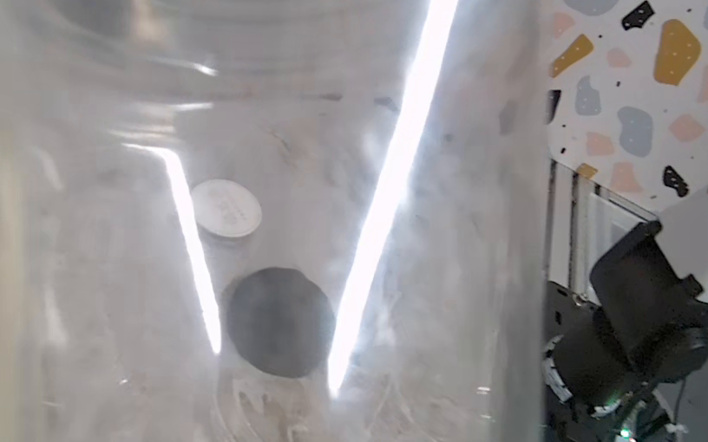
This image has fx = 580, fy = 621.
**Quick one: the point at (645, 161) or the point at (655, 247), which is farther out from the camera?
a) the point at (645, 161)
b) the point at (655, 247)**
a

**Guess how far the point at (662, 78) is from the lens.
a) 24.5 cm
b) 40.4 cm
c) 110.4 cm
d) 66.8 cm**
d

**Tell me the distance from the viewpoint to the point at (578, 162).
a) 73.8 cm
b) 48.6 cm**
a

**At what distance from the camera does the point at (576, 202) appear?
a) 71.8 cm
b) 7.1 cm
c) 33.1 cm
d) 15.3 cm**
a

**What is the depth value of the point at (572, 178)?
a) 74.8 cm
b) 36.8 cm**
a

